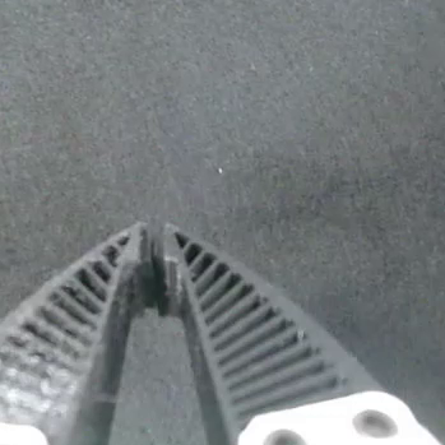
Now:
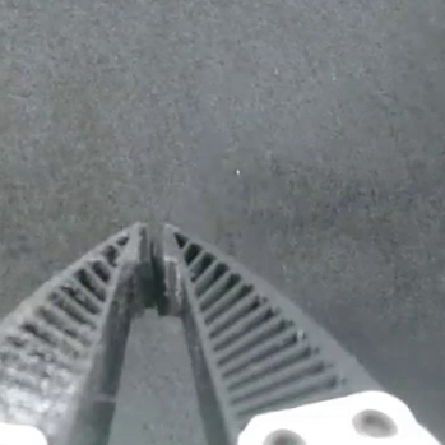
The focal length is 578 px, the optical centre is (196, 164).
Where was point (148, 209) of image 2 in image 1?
[133, 214]
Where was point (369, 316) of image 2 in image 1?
[360, 305]
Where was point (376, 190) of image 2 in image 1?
[360, 178]
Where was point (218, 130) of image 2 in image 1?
[198, 130]
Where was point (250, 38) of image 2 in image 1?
[224, 36]
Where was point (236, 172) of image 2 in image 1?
[218, 171]
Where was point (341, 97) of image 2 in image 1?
[318, 88]
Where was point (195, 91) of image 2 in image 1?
[173, 92]
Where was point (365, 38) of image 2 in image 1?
[339, 27]
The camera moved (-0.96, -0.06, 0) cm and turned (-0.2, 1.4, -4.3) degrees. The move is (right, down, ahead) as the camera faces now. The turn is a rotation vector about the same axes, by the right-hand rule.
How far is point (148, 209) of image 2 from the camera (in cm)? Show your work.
In image 1: (133, 214)
Lens distortion: small
With the camera's turn undone = (133, 214) rotated by (0.2, -1.4, 4.3) degrees = (115, 207)
Disparity in x = 115 - 148 = -33 px
Pixels from centre = 115 - 196 = -81 px
Depth = (focal length * move right - pixels from centre * move ahead) / disparity = (578 * (-0.96) - (-81) * 0) / (-33) = (-554.88 - 0) / (-33) = -554.88 / (-33) = 16.8 cm
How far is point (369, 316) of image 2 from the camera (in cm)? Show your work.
In image 1: (360, 305)
Lens distortion: small
With the camera's turn undone = (360, 305) rotated by (0.2, -1.4, 4.3) degrees = (334, 313)
Disparity in x = 334 - 369 = -35 px
Pixels from centre = 334 - 196 = 138 px
Depth = (focal length * move right - pixels from centre * move ahead) / disparity = (578 * (-0.96) - 138 * 0) / (-35) = (-554.88 - 0) / (-35) = -554.88 / (-35) = 15.9 cm
